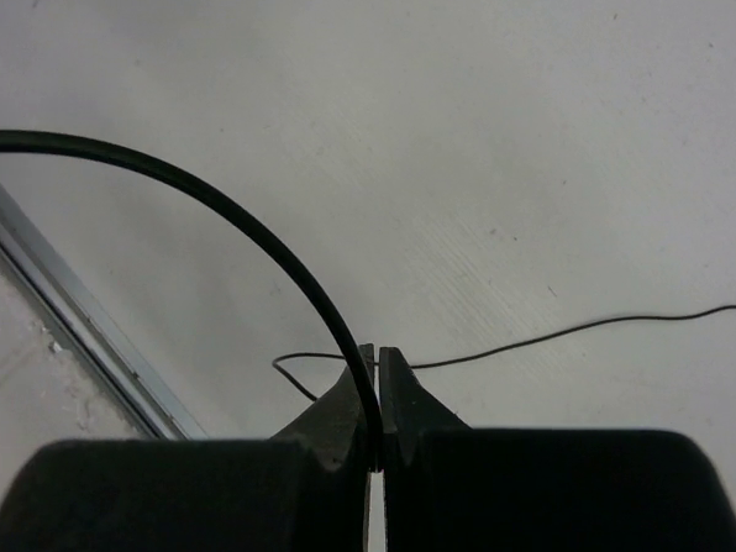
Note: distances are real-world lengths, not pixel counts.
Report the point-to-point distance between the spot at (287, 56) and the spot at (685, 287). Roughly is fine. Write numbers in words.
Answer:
fourteen inches
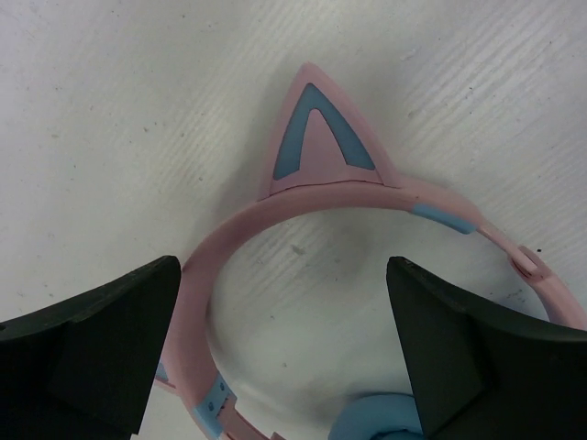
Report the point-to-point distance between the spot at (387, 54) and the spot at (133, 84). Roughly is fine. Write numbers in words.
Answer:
four inches
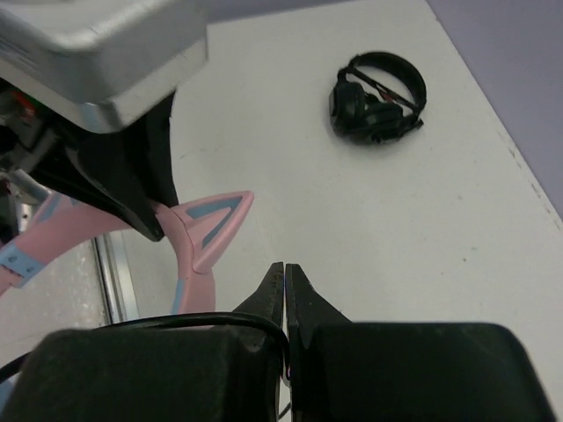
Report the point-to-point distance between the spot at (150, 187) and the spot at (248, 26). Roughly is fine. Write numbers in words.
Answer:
twenty-three inches
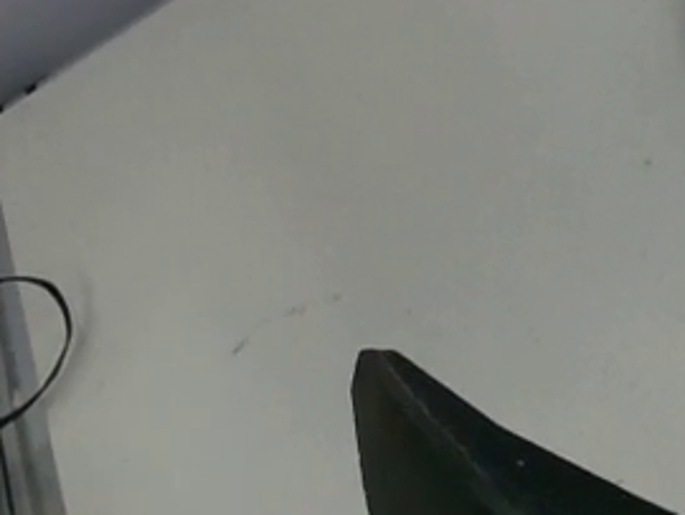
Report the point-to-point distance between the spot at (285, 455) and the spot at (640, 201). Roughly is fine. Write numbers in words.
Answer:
eight inches
